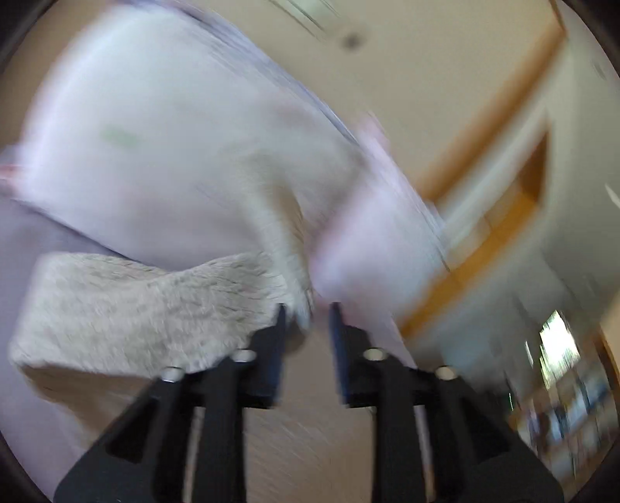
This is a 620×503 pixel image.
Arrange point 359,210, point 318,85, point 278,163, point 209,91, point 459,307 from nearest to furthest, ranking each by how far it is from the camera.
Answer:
1. point 209,91
2. point 278,163
3. point 318,85
4. point 359,210
5. point 459,307

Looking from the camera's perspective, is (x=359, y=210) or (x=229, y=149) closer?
(x=229, y=149)

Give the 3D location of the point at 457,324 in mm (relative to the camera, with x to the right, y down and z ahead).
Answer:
(1298, 616, 1732)

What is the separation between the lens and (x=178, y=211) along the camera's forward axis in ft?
0.82

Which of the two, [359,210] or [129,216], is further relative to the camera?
[359,210]

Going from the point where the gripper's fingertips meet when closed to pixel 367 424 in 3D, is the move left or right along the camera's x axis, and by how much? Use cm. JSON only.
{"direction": "right", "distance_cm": 10.0}

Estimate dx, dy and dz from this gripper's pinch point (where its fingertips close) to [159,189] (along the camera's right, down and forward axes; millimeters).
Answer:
(-172, -108, 95)

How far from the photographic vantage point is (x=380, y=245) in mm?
477

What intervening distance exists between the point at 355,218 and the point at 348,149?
0.500 ft

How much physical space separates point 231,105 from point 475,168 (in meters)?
0.77

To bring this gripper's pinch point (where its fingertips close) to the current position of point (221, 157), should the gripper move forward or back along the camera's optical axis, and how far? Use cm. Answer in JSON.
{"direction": "forward", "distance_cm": 12.3}

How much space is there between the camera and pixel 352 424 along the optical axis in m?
0.31

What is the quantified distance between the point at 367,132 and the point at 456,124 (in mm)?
287

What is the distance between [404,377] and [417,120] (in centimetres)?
58.1

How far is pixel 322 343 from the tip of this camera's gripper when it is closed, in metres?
0.32

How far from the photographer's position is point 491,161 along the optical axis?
62.1 centimetres

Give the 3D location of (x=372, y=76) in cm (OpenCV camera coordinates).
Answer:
(12.7, -35.8, 37.0)

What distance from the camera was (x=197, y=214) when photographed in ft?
0.87

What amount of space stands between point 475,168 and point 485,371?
7.718 feet

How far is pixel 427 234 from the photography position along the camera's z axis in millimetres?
539

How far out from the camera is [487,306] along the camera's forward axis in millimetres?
1670

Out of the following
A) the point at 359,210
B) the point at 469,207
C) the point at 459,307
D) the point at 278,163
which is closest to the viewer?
the point at 278,163

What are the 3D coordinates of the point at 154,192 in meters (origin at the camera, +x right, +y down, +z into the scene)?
(-0.178, -0.070, 0.224)

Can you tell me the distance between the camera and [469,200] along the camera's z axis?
696mm

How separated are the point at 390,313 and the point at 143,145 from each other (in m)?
0.64

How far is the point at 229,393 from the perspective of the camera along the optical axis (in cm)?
5.9

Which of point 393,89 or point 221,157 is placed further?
point 393,89
